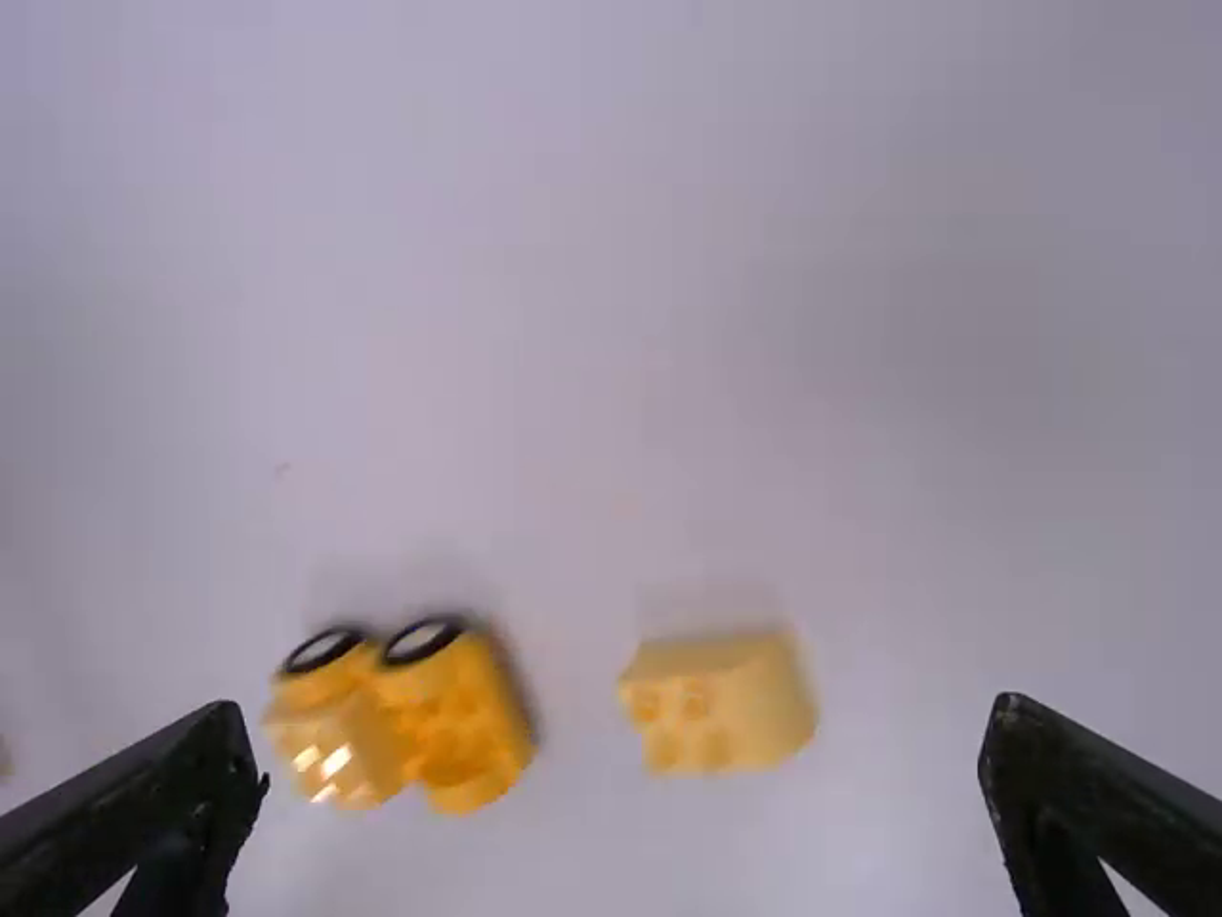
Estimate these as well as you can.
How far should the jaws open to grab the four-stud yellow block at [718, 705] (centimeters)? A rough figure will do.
About 4 cm across.

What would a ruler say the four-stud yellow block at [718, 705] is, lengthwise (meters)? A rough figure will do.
Looks like 0.05 m.

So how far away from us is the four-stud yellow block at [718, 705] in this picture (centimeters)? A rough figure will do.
20 cm, roughly.

